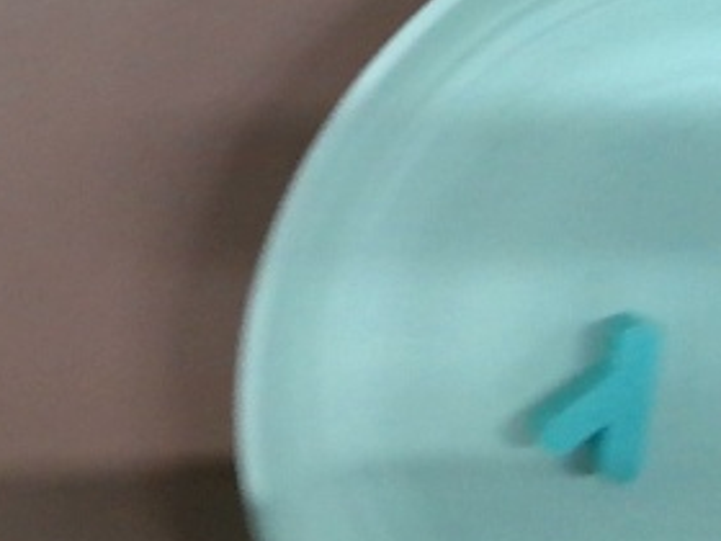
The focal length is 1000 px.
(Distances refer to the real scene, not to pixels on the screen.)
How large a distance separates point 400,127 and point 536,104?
0.029 m

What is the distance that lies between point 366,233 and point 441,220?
17mm

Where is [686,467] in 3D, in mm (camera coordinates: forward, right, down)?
(224, 68, 42)

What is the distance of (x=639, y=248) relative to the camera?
20.9cm

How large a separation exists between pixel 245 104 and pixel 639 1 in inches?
3.00

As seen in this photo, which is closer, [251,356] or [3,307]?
[251,356]

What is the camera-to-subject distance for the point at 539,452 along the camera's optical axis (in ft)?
0.715

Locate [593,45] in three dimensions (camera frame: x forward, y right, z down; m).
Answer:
(0.194, 0.043, -0.043)

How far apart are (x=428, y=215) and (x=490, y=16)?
0.130ft

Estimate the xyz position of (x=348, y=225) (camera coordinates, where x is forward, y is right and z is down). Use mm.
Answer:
(189, -3, -9)

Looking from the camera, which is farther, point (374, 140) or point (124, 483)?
point (124, 483)

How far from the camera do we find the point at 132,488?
0.215 metres

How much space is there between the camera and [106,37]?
0.622ft

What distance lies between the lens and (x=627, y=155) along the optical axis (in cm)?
20.3

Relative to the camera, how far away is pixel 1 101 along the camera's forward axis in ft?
0.624

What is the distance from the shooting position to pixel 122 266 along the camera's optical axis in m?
0.202

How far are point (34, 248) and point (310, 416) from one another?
66 millimetres

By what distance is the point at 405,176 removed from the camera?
19.3 cm

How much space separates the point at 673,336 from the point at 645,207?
0.028 meters

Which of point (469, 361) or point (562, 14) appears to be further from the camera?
point (469, 361)

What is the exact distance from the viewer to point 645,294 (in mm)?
212
